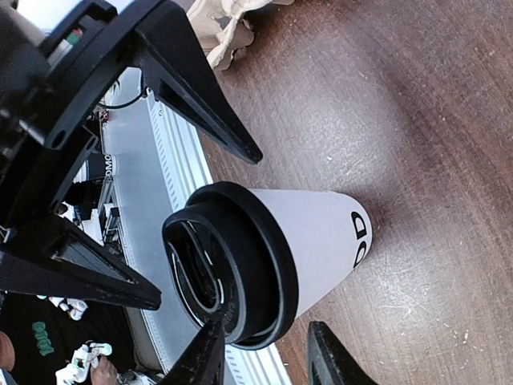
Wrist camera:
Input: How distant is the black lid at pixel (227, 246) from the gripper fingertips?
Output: about 4 cm
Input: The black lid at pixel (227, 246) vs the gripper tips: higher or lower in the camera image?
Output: higher
